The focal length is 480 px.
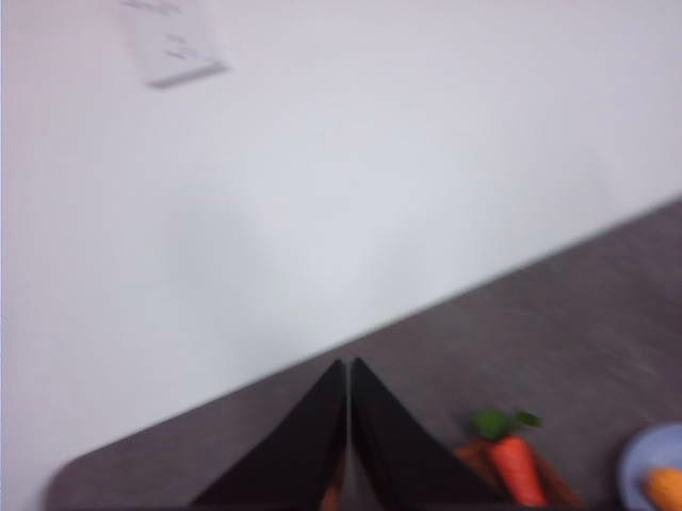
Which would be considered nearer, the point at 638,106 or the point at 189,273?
the point at 189,273

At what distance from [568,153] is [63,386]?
0.899 m

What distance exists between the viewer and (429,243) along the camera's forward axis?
2.705 ft

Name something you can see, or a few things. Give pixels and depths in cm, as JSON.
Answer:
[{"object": "corn", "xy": [665, 488], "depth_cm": 52.2}]

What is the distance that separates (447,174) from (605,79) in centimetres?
35.8

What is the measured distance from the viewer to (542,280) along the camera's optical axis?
86.6 centimetres

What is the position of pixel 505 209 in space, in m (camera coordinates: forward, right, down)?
(0.862, 0.278, -0.084)

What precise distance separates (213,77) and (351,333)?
454mm

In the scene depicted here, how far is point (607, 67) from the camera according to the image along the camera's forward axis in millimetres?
875

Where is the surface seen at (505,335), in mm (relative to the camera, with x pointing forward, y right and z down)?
(777, 251, 128)

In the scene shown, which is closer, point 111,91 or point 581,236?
point 111,91

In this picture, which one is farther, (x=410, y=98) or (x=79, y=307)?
(x=410, y=98)

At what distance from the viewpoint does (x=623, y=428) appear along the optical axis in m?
0.621

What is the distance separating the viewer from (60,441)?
2.291 ft

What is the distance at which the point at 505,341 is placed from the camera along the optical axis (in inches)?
30.28

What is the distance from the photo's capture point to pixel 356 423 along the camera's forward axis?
0.335 ft

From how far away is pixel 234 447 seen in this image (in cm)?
69.9

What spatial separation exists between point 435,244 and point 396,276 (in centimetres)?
8.7
